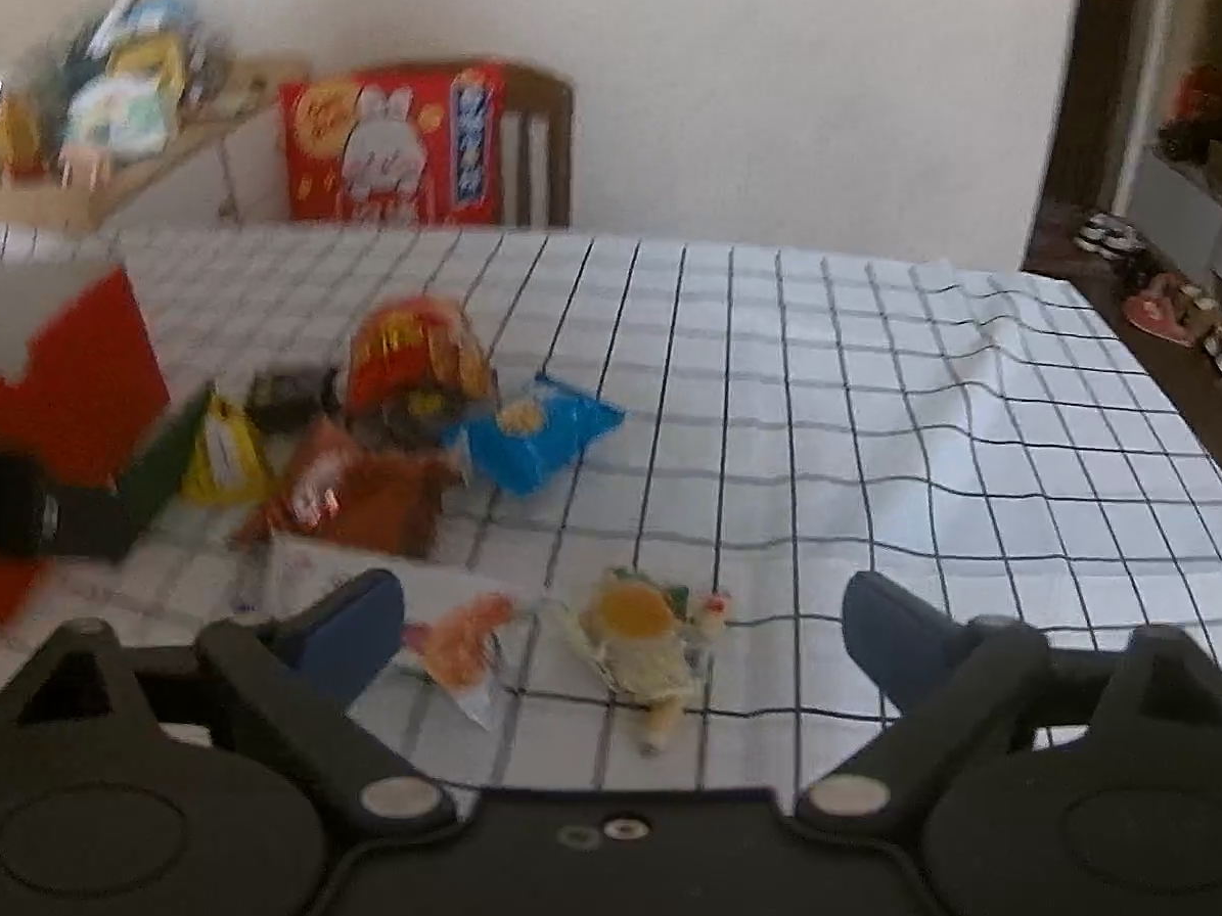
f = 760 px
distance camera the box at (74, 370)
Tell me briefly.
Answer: The z-distance from the camera to the box at (74, 370) is 34.5 cm.
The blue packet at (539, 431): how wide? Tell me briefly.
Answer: The real width of the blue packet at (539, 431) is roughly 4.5 cm.
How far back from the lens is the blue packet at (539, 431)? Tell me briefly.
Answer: From the lens, the blue packet at (539, 431) is about 37.9 cm away.
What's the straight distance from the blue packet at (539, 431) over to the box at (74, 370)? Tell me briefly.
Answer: As the crow flies, the blue packet at (539, 431) to the box at (74, 370) is 27.2 cm.
